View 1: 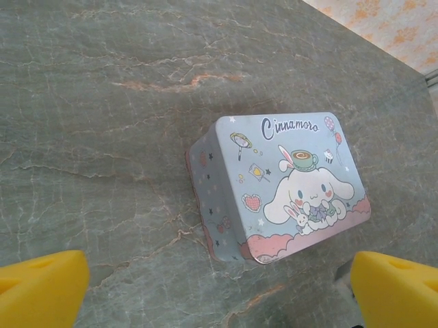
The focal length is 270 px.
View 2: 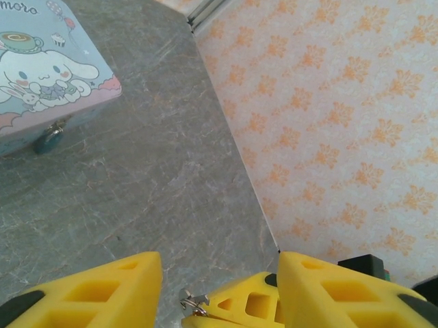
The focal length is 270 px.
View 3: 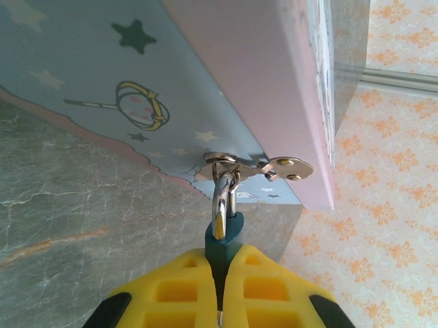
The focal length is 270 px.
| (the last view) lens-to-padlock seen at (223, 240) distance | 3.0 inches. |
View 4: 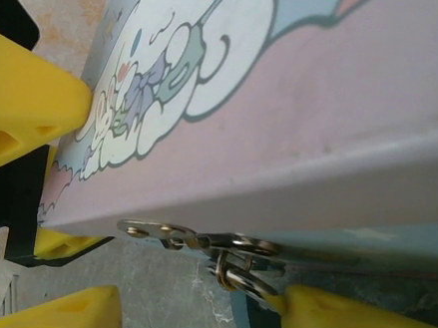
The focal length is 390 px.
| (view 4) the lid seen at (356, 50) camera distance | 1.2 inches. |
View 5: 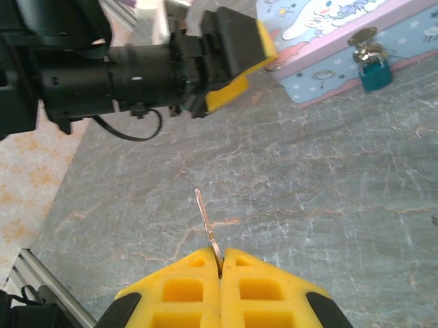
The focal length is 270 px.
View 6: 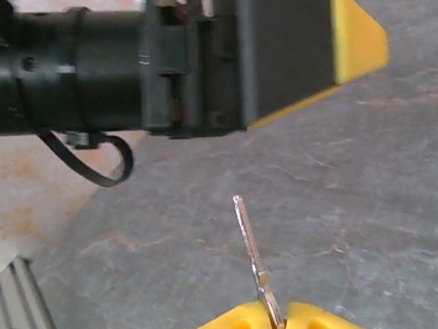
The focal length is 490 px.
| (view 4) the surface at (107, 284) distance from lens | 10.7 inches. |
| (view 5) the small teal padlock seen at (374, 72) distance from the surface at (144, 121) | 16.2 inches. |
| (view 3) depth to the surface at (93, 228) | 6.5 inches. |
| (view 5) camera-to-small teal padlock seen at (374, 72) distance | 9.6 inches. |
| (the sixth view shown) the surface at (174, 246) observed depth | 21.1 inches. |
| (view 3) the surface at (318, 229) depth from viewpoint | 26.9 inches. |
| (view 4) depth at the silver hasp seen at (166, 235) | 3.0 inches. |
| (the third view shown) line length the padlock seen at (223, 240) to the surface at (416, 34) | 28.1 inches. |
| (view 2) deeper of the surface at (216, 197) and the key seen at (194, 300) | The surface at (216, 197). |
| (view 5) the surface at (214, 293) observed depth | 2.5 inches. |
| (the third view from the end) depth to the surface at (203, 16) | 2.5 inches. |
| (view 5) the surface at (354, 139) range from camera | 10.1 inches. |
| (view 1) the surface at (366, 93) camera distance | 20.8 inches. |
